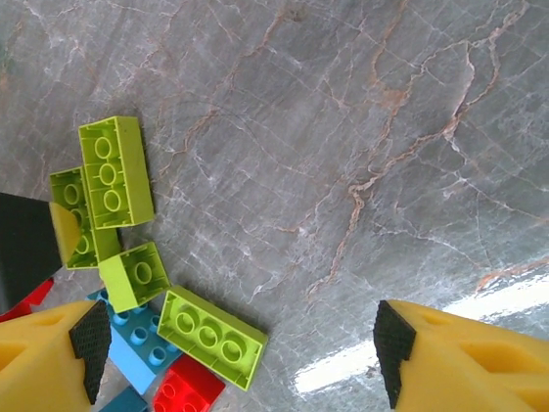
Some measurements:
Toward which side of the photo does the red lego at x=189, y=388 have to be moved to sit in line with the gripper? Right.
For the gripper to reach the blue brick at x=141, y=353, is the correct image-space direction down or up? Down.
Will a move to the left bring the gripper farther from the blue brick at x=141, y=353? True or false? False.
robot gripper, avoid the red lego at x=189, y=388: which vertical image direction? Up.
